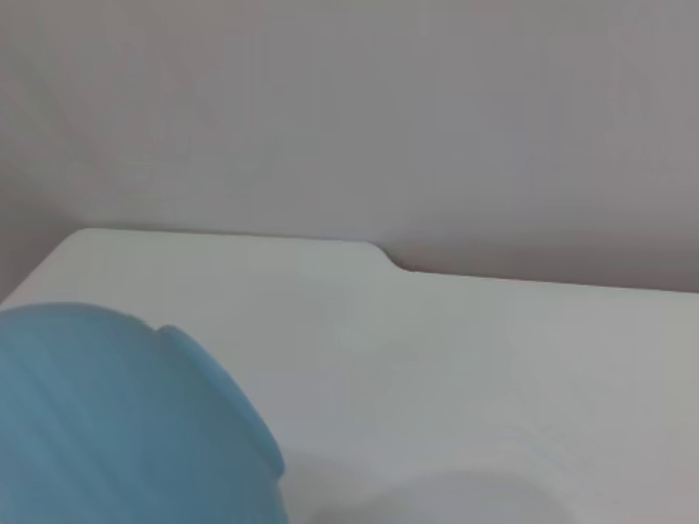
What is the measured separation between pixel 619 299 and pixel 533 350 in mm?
49

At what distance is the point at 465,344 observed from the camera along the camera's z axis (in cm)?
48.4

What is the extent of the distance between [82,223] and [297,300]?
0.303m

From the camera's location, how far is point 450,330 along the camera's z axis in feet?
1.631

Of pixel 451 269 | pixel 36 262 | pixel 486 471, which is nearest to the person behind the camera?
pixel 486 471

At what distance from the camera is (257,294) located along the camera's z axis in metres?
0.615

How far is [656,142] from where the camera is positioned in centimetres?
42.7

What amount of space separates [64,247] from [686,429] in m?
0.607

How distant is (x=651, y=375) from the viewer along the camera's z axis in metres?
0.413

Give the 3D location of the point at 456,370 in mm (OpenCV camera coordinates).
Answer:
(56, 57, 472)

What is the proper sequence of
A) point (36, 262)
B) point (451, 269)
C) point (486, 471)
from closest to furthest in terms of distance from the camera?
point (486, 471), point (451, 269), point (36, 262)

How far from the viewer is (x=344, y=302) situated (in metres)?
0.563

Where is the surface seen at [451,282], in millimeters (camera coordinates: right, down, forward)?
(60, 12, 530)

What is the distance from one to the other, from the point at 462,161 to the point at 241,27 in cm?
14.2

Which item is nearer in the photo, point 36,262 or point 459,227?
point 459,227

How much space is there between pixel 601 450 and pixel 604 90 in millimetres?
162

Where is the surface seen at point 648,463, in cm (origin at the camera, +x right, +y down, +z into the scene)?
(12.5, 8.4, 37.9)

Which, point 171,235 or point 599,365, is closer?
point 599,365

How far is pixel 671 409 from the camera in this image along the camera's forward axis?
15.52 inches

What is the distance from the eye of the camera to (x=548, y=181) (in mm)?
478

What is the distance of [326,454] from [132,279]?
0.312 metres

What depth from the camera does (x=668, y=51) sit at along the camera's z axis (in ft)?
1.282

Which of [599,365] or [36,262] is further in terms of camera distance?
[36,262]
